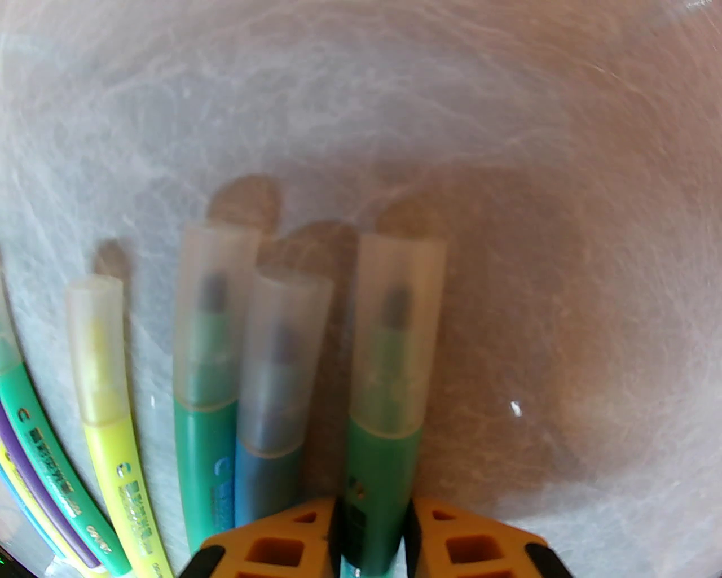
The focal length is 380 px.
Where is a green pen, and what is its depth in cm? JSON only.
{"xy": [399, 289], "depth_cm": 6.2}
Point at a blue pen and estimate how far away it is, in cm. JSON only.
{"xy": [289, 303], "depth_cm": 6.5}
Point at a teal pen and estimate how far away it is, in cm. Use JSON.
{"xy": [219, 252], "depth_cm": 6.5}
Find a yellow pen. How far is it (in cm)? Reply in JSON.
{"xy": [96, 296], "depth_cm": 6.9}
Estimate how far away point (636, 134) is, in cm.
6.0
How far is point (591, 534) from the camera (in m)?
0.092
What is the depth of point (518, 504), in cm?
8.7
